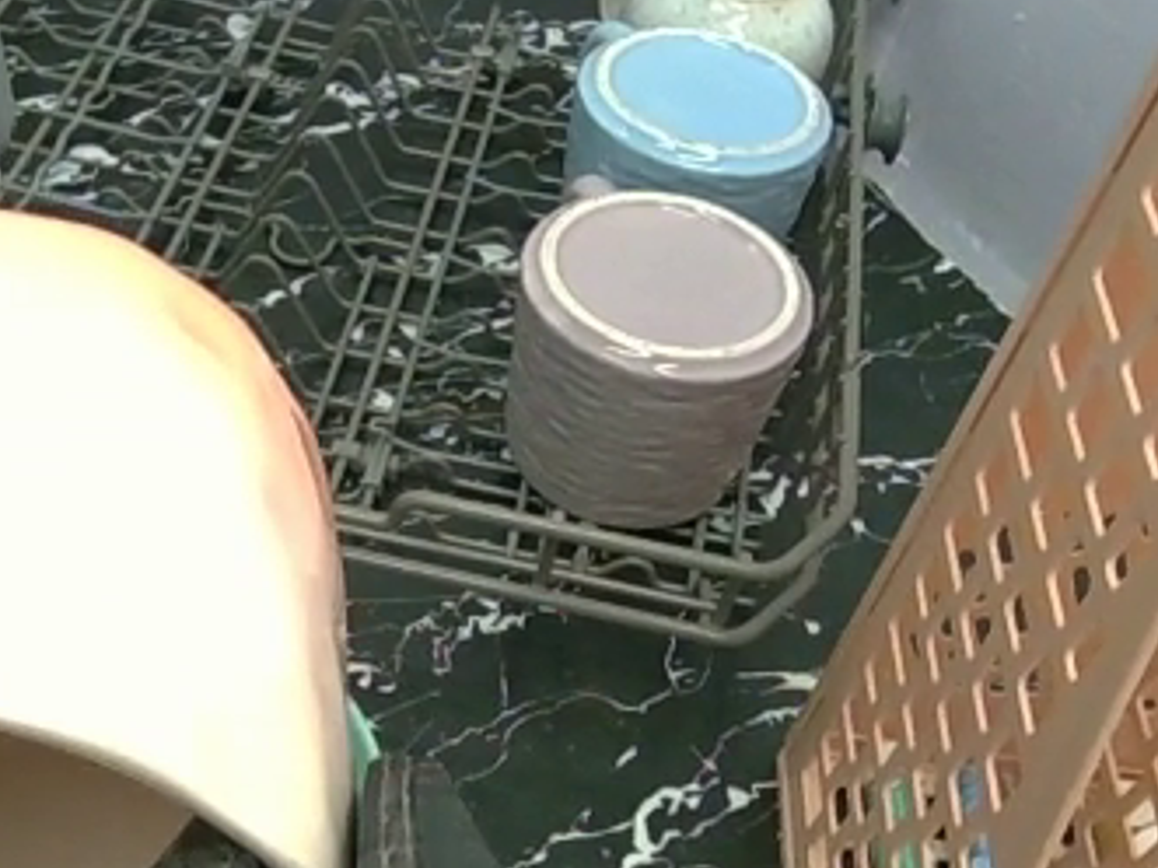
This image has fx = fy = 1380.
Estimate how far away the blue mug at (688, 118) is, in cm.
53.3
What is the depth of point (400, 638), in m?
0.495
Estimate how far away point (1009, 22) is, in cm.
60.7
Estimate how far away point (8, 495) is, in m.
0.118
